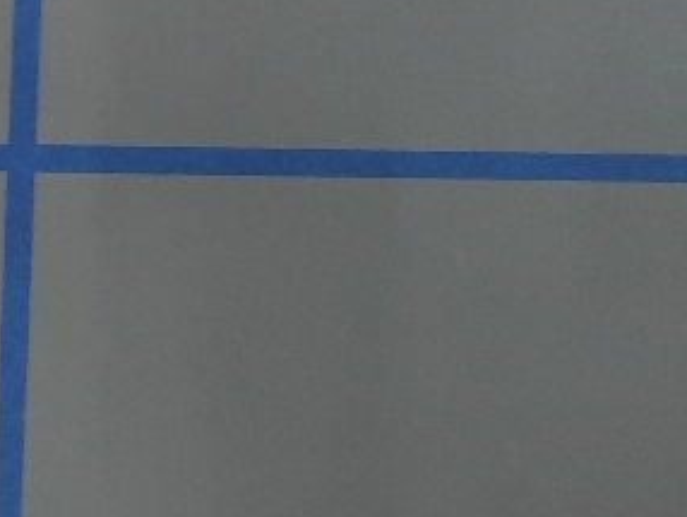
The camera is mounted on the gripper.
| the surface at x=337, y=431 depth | 39cm |
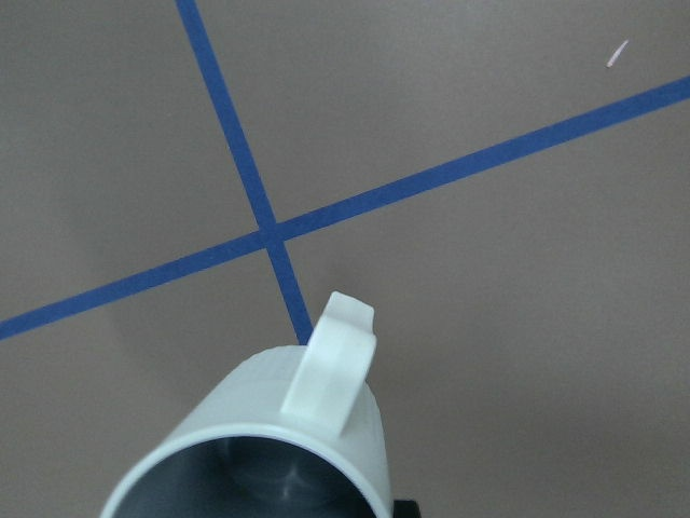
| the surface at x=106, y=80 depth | 27cm |
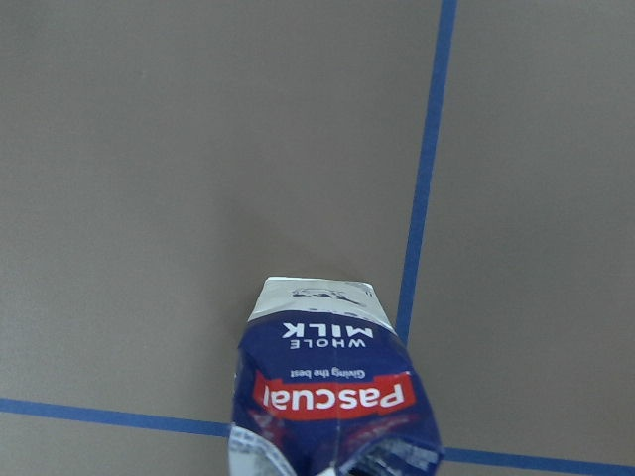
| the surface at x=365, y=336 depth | 19cm |
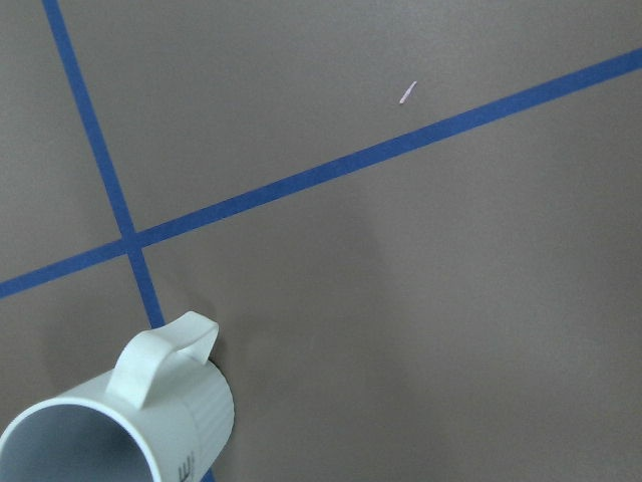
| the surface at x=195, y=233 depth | 28cm |
